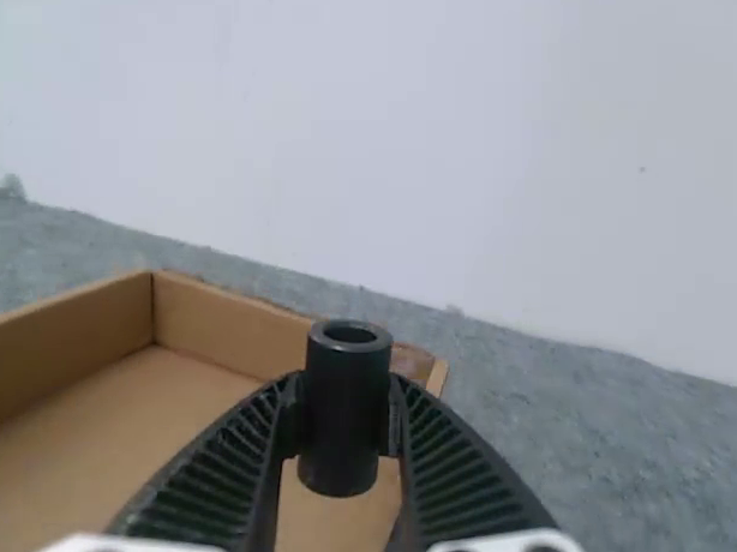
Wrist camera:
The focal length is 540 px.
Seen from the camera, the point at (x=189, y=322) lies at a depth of 29cm.
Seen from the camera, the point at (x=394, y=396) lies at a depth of 12cm.
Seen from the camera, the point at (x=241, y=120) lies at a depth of 41cm.
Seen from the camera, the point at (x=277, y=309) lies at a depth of 28cm.
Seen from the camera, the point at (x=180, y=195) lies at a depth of 44cm.
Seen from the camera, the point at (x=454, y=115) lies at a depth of 37cm.
